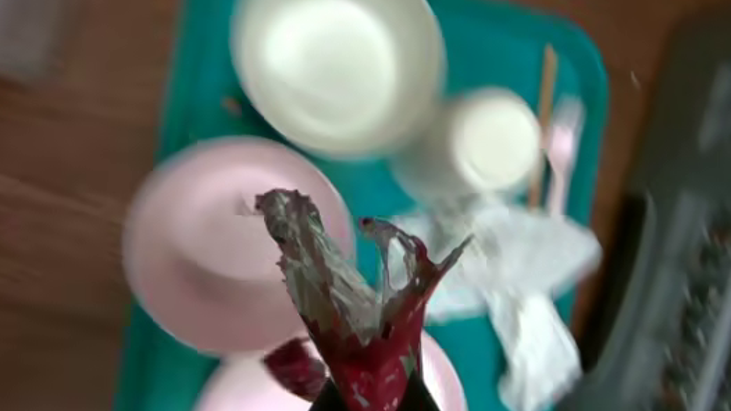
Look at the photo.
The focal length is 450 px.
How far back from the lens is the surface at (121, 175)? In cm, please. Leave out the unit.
27.9
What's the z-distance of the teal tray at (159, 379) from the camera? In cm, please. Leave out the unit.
28.9
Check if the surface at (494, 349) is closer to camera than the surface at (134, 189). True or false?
false
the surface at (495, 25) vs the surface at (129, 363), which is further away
surface at (495, 25)
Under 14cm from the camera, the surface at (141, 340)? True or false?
false
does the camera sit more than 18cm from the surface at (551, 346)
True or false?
true
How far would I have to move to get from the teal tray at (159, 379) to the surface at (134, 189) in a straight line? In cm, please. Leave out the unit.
12.1
